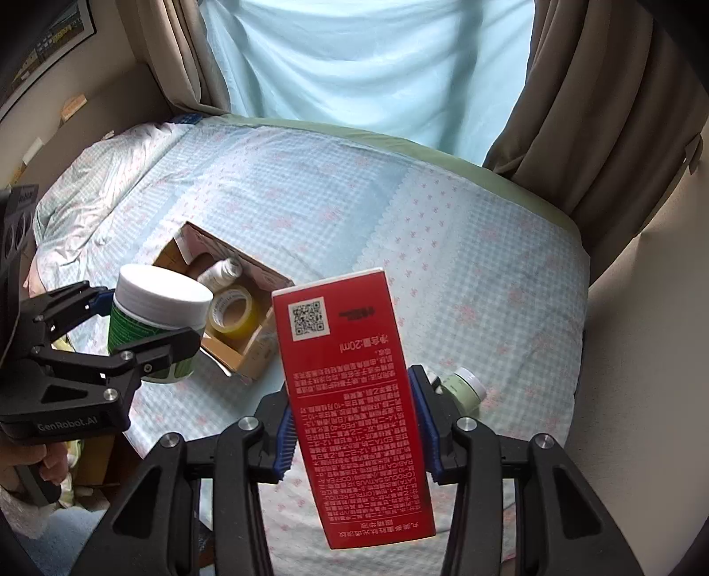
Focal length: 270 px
Of the surface at <325, 436> and the surface at <293, 222>, which lies nearer to the camera?
surface at <325, 436>
how about the surface at <433, 362>, is it farther than 300mm from the camera
Return a boolean.
true
The surface at <357, 529> closer than the surface at <527, 300>? Return a boolean.
true
Would you say the surface at <442, 520> lies more than 200mm from where the camera is? Return a boolean.
true
What depth does the camera see the surface at <201, 198> at? (Unit: mm) Just the number.
646
Tell me how far it is between the surface at <357, 529> and the surface at <293, 222>. (Unit: mm) Just the number.
587
